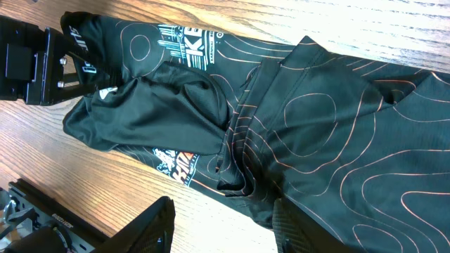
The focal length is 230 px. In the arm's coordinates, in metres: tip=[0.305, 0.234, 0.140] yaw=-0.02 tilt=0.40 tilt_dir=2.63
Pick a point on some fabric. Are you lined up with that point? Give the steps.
Fabric: at (310, 126)
Going straight down, the gripper lands at: (274, 129)
Error right in the picture ≈ 0.033 m
Error up in the picture ≈ 0.007 m
Picture right, in the arm's axes = (cos(yaw), sin(yaw)) = (cos(-0.02), sin(-0.02)) = (1.000, -0.020)
Picture up, in the arm's axes = (-sin(yaw), cos(yaw)) = (0.020, 1.000)
Move = error right · picture right + error up · picture up = 0.033 · (1.000, -0.020) + 0.007 · (0.020, 1.000) = (0.033, 0.006) m
Goal = tip + move = (0.305, 0.234) + (0.033, 0.006) = (0.338, 0.240) m
Distance to move = √(0.033² + 0.006²) = 0.034 m
Lined up (within 0.02 m)? 0.034 ≥ 0.02, so no
